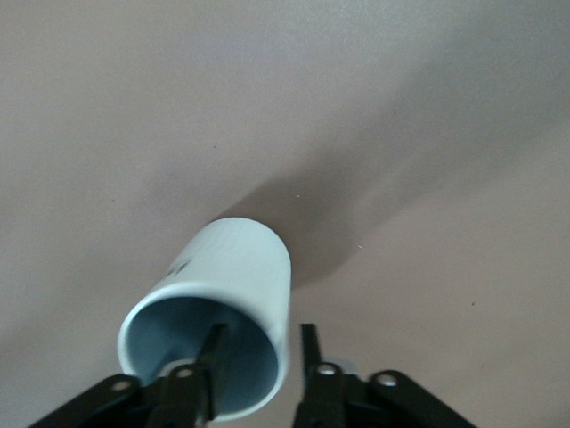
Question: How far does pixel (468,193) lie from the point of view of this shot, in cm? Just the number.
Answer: 22.7

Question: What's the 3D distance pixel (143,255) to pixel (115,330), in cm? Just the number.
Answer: 7.1

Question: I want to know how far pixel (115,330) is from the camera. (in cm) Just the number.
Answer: 26.8

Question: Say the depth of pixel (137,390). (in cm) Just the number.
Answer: 10.8

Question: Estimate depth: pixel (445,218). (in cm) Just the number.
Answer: 23.3

